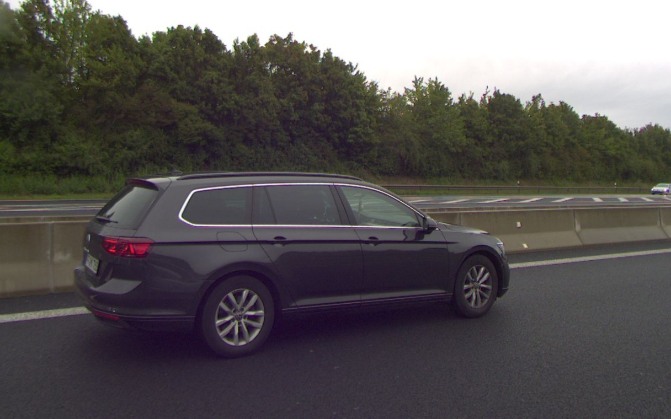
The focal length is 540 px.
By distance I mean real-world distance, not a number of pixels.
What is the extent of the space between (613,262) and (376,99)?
1864 inches

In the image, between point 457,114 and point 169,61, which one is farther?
point 457,114

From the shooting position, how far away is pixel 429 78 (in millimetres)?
60481

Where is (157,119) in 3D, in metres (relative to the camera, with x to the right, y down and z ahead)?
(-12.30, -5.96, 36.21)

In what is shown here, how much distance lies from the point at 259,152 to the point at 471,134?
3043cm

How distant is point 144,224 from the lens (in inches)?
158

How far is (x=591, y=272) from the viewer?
28.6 ft

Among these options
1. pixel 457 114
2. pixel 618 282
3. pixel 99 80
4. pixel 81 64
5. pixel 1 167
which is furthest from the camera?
pixel 457 114

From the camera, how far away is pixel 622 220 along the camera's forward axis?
535 inches

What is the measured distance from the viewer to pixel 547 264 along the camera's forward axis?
364 inches

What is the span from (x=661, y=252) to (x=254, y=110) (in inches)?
1334

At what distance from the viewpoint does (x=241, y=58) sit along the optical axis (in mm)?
44788

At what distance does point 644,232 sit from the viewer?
546 inches

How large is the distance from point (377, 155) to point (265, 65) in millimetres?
14047

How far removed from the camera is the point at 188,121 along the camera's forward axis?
36696 millimetres

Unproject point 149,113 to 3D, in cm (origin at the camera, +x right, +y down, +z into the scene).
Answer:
(-1238, -613, 3485)

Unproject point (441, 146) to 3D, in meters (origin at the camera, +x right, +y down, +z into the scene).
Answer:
(11.04, -6.47, 58.46)

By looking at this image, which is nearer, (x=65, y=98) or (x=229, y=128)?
(x=65, y=98)

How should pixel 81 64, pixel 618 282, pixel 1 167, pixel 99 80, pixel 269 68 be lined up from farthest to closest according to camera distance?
pixel 269 68
pixel 81 64
pixel 99 80
pixel 1 167
pixel 618 282

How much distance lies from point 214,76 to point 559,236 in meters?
31.4

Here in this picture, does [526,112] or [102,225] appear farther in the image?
[526,112]

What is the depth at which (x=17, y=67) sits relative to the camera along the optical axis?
3209cm

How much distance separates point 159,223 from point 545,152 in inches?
2864
